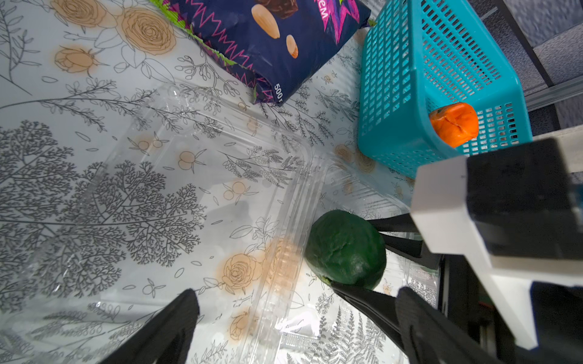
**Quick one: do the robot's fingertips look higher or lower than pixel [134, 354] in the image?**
higher

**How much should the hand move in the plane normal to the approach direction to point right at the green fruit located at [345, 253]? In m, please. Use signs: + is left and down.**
-0.039, 0.031

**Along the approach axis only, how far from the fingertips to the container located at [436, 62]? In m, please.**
0.346

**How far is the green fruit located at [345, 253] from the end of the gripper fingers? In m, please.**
0.074

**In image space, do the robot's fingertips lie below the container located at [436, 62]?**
yes

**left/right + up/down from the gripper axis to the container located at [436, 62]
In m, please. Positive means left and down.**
-0.249, -0.100

